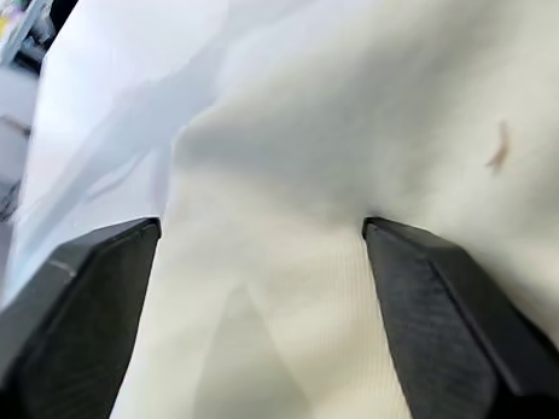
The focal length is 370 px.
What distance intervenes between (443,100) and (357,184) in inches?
1.10

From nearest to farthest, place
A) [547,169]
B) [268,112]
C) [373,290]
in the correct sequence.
[547,169]
[373,290]
[268,112]

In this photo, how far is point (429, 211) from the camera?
85 mm

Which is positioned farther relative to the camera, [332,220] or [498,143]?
[332,220]

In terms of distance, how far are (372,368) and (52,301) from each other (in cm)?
6.6

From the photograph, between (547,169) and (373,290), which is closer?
(547,169)

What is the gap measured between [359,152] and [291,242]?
0.102 ft

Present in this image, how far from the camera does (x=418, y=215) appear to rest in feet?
0.29

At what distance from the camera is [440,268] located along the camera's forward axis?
0.222ft

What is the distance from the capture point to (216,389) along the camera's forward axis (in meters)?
0.10

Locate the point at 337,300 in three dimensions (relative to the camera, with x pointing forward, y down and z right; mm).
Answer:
(92, 22, 14)

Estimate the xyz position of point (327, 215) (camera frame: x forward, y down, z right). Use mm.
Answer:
(102, 2, 13)

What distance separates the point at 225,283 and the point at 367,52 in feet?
0.26

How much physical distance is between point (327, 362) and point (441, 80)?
2.83 inches

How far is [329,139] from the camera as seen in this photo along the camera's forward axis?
0.10m

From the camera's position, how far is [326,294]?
9.3 centimetres

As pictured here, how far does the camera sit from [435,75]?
3.48 inches

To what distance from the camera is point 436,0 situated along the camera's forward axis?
90 millimetres

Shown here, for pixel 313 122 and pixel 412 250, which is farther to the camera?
pixel 313 122

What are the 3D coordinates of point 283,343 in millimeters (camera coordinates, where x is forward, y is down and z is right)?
(96, 35, 1)

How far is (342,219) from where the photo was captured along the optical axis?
3.95 inches

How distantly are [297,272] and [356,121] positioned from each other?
44 mm

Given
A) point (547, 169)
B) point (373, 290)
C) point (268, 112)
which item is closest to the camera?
point (547, 169)
